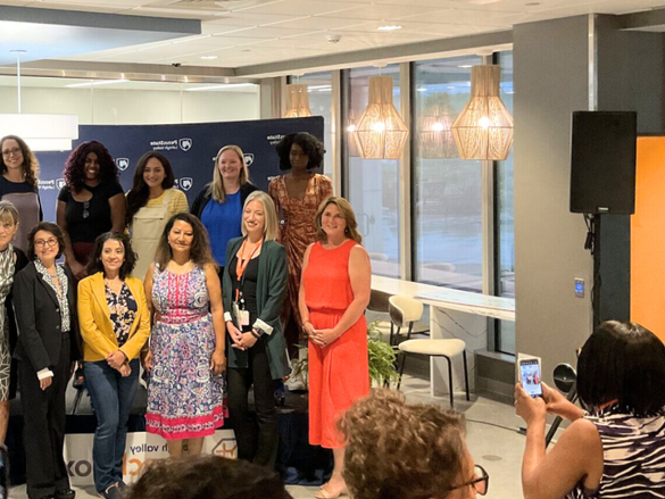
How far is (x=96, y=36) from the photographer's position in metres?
6.55

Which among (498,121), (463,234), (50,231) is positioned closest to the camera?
(50,231)

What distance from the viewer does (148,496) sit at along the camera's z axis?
1.10 meters

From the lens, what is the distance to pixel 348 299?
5.83 m

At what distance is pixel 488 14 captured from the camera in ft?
21.7

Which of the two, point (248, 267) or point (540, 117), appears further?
point (540, 117)

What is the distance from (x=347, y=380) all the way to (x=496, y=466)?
4.38 feet

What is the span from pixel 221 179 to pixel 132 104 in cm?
463

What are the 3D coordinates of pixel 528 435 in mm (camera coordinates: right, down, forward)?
(543, 519, 2799)

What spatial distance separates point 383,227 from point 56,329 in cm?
528

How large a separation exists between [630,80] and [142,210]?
3430 mm

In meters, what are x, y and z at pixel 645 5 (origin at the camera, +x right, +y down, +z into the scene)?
(1.94, -1.52, 6.29)

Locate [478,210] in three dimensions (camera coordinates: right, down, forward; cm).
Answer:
(132, -35, 911)

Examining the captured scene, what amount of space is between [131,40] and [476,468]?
541 centimetres

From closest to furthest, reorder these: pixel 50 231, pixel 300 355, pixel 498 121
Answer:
pixel 50 231
pixel 300 355
pixel 498 121

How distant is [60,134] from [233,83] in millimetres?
4898

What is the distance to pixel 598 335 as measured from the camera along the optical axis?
262 centimetres

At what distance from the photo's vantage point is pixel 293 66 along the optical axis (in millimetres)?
10484

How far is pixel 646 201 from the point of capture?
6230 mm

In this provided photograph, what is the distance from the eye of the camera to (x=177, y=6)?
19.5 feet

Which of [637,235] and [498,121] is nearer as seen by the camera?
[637,235]

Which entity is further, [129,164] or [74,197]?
[129,164]

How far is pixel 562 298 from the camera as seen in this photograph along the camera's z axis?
702 cm
